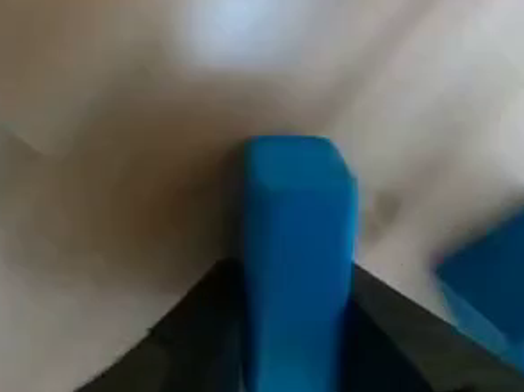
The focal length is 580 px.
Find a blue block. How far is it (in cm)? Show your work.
Position in the image: (296, 284)
Edges: (245, 320), (341, 320)
Span in the image = 341 - 245 = 96 px
Physical span ≈ 1.4 cm
Depth = focal length * physical span / span in the image = 580 * 1.4 / 96 = 8.5 cm
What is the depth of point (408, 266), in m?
0.122
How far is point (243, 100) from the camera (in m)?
0.098
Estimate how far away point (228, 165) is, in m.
0.101
